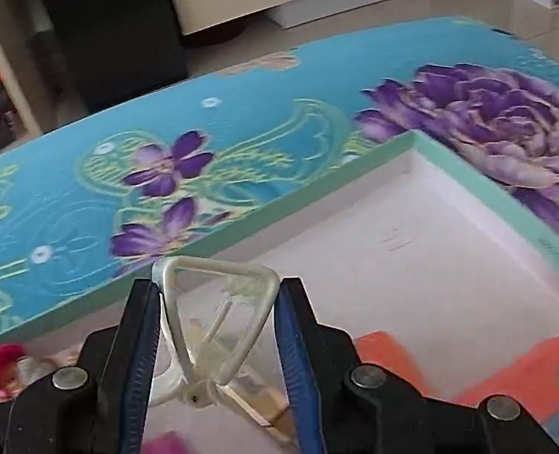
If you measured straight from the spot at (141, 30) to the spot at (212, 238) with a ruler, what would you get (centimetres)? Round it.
108
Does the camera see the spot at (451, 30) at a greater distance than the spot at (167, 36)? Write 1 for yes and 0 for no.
0
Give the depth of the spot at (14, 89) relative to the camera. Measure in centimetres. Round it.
82
